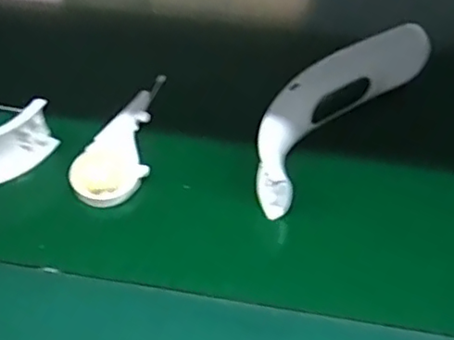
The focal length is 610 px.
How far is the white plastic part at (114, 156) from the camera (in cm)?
43.8
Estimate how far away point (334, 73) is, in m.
0.42
